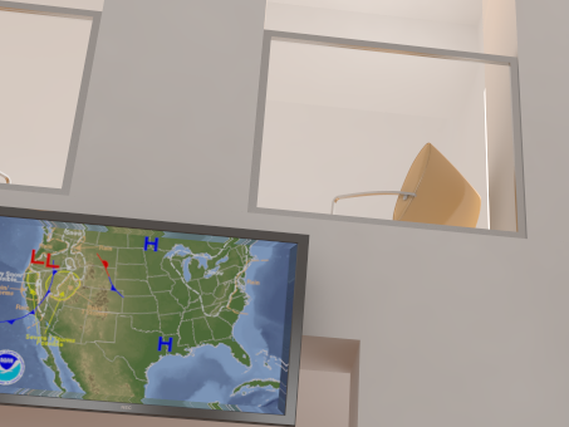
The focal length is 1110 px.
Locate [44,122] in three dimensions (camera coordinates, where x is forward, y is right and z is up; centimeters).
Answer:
(533, -111, 42)

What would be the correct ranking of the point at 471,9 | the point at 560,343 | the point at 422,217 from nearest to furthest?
1. the point at 560,343
2. the point at 422,217
3. the point at 471,9

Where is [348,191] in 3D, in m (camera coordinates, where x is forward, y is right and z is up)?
(5.24, 0.30, 0.10)

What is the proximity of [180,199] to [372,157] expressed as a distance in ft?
3.10

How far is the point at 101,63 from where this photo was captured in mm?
5510

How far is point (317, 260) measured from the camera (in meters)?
5.00

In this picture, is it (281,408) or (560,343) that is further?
(560,343)

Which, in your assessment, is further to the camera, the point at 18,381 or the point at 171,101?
the point at 171,101

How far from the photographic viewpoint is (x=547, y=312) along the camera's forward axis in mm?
4943

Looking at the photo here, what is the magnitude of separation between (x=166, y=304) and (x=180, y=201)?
0.65 metres

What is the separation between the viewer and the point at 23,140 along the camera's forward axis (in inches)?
207

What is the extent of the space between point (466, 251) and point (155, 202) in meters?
1.44

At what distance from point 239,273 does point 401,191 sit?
1.00 meters

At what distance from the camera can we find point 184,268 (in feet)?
15.4

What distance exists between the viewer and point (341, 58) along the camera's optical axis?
5.67 metres

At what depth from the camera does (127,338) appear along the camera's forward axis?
4579 millimetres

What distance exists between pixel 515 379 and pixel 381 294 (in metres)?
0.70

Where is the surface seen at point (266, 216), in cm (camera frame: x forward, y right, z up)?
(511, -8, -2)

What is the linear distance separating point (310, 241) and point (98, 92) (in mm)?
1269

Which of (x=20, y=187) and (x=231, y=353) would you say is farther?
(x=20, y=187)

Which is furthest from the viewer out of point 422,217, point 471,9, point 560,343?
point 471,9

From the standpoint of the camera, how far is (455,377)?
15.5 ft

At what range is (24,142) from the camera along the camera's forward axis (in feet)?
17.2
